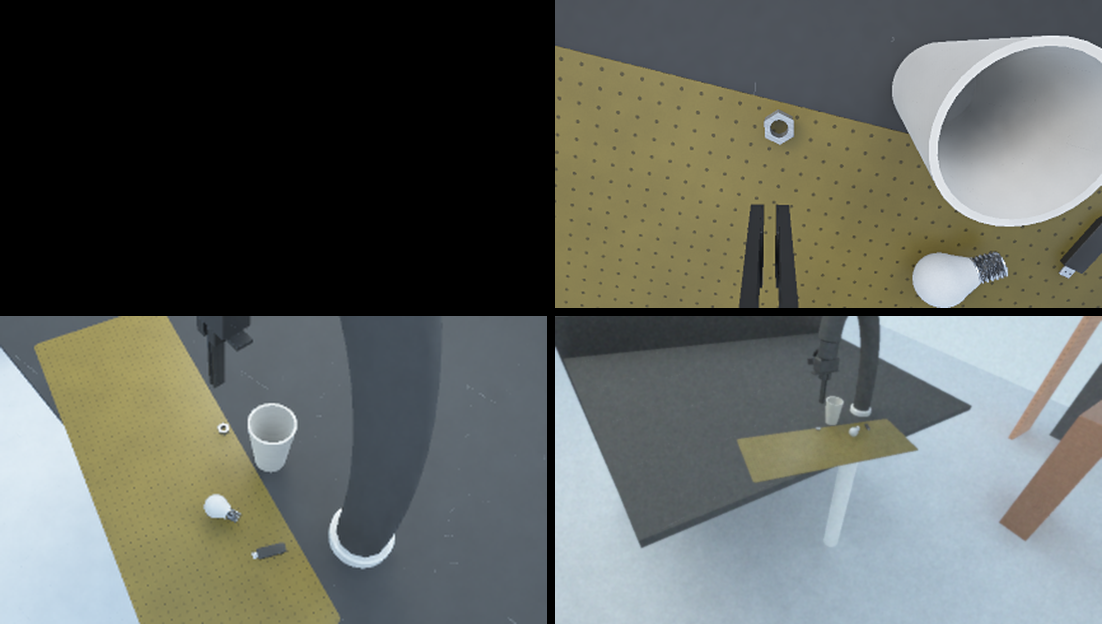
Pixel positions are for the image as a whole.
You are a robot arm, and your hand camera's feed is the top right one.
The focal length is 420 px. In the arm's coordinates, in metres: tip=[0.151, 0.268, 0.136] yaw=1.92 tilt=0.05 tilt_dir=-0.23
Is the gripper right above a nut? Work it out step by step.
Nut: pixel (774, 135)
Spot straight below the gripper: (776, 126)
Error right in the picture: about -0.001 m
Error up in the picture: about -0.003 m
Picture right, in the arm's axes = (cos(yaw), sin(yaw)) = (cos(1.92), sin(1.92)) = (-0.342, 0.940)
Picture up, in the arm's axes = (-sin(yaw), cos(yaw)) = (-0.940, -0.342)
Move = error right * picture right + error up * picture up = -0.001 * (-0.342, 0.940) + (-0.003) * (-0.940, -0.342) = (0.003, 0.000) m
Goal = tip + move = (0.151, 0.268) + (0.003, 0.000) = (0.154, 0.268) m
Length of the move = sqrt(0.003^2 + 0.000^2) = 0.003 m
Lined up (within 0.02 m)? 0.003 < 0.02, so yes
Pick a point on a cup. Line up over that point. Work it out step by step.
Cup: pixel (1015, 122)
Spot straight below the gripper: (776, 126)
Error right in the picture: about 0.111 m
Error up in the picture: about 0.017 m
Picture right, in the arm's axes = (cos(yaw), sin(yaw)) = (cos(1.92), sin(1.92)) = (-0.342, 0.940)
Picture up, in the arm's axes = (-sin(yaw), cos(yaw)) = (-0.940, -0.342)
Move = error right * picture right + error up * picture up = 0.111 * (-0.342, 0.940) + 0.017 * (-0.940, -0.342) = (-0.054, 0.099) m
Goal = tip + move = (0.151, 0.268) + (-0.054, 0.099) = (0.097, 0.367) m
Length of the move = sqrt((-0.054)^2 + 0.099^2) = 0.113 m
Lined up before moving (within 0.02 m)? 0.113 >= 0.02, so no
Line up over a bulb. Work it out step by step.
Bulb: pixel (955, 276)
Spot straight below the gripper: (776, 126)
Error right in the picture: about 0.106 m
Error up in the picture: about -0.080 m
Picture right, in the arm's axes = (cos(yaw), sin(yaw)) = (cos(1.92), sin(1.92)) = (-0.342, 0.940)
Picture up, in the arm's axes = (-sin(yaw), cos(yaw)) = (-0.940, -0.342)
Move = error right * picture right + error up * picture up = 0.106 * (-0.342, 0.940) + (-0.080) * (-0.940, -0.342) = (0.039, 0.127) m
Goal = tip + move = (0.151, 0.268) + (0.039, 0.127) = (0.190, 0.395) m
Length of the move = sqrt(0.039^2 + 0.127^2) = 0.133 m
Lined up before moving (within 0.02 m)? 0.133 >= 0.02, so no
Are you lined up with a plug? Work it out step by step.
Plug: pixel (1091, 245)
Spot straight below the gripper: (776, 126)
Error right in the picture: about 0.197 m
Error up in the picture: about -0.071 m
Picture right, in the arm's axes = (cos(yaw), sin(yaw)) = (cos(1.92), sin(1.92)) = (-0.342, 0.940)
Picture up, in the arm's axes = (-sin(yaw), cos(yaw)) = (-0.940, -0.342)
Move = error right * picture right + error up * picture up = 0.197 * (-0.342, 0.940) + (-0.071) * (-0.940, -0.342) = (-0.001, 0.209) m
Goal = tip + move = (0.151, 0.268) + (-0.001, 0.209) = (0.150, 0.477) m
Length of the move = sqrt((-0.001)^2 + 0.209^2) = 0.209 m
Lined up (within 0.02 m)? 0.209 >= 0.02, so no
